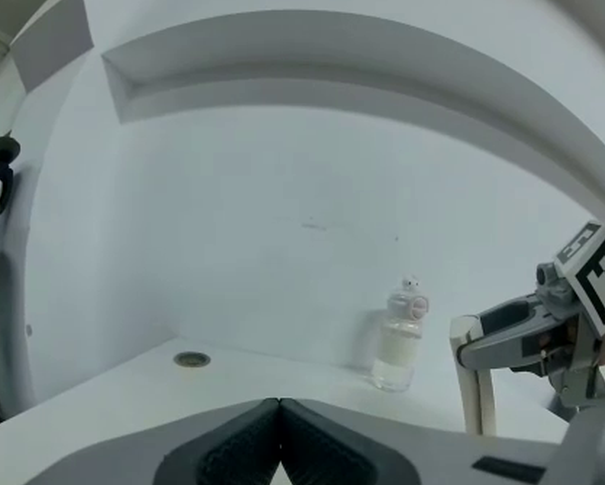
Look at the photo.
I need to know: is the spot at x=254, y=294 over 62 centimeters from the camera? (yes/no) no
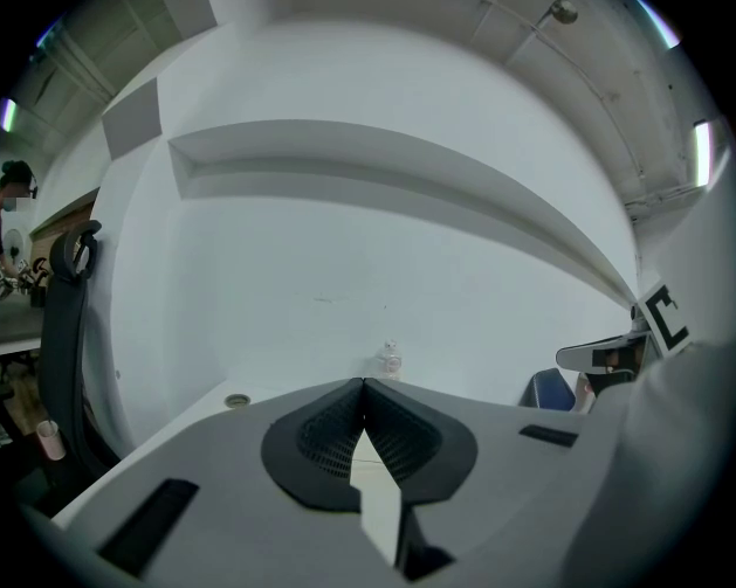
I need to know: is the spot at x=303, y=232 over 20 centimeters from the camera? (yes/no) yes
